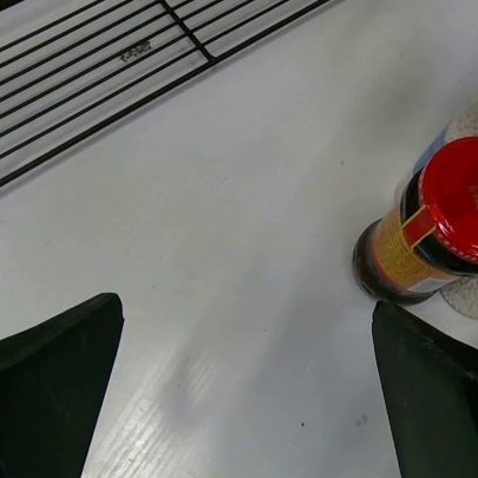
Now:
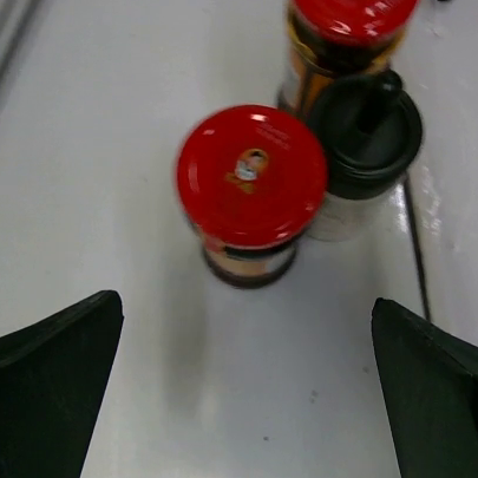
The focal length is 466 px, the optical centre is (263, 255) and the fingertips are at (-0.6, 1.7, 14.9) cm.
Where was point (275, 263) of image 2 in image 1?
[425, 286]
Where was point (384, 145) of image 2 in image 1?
out of view
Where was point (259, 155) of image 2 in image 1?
out of view
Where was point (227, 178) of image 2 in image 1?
[469, 188]
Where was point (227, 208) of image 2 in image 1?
[454, 208]
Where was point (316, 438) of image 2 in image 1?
[343, 453]
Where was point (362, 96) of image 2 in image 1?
out of view
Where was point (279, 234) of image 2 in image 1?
[474, 251]
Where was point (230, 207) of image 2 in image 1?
[457, 209]
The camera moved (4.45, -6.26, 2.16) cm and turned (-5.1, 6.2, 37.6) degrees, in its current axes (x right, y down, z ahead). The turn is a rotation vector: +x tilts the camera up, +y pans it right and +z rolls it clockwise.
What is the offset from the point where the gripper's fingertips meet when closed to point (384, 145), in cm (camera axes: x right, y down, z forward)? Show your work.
In image 1: out of view, so can't triangulate
Estimated depth ~ 23.1 cm
Right of the camera = (x - centre x) * depth / focal length = (384 - 263) * 23.1 / 466 = 6.0 cm
Down from the camera = (y - centre y) * depth / focal length = (145 - 255) * 23.1 / 466 = -5.5 cm
Offset = (right, down, depth) - fingertips = (6.0, -5.5, 23.1) - (-0.6, 1.7, 14.9) = (6.6, -7.2, 8.2) cm
If I closed now, would that point be between the fingertips? no
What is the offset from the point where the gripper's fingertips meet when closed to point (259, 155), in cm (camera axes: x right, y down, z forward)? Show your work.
In image 1: out of view, so can't triangulate
Estimated depth ~ 20.2 cm
Right of the camera = (x - centre x) * depth / focal length = (259 - 263) * 20.2 / 466 = -0.2 cm
Down from the camera = (y - centre y) * depth / focal length = (155 - 255) * 20.2 / 466 = -4.3 cm
Offset = (right, down, depth) - fingertips = (-0.2, -4.3, 20.2) - (-0.6, 1.7, 14.9) = (0.4, -6.0, 5.3) cm
If I closed now, would that point be between the fingertips? no
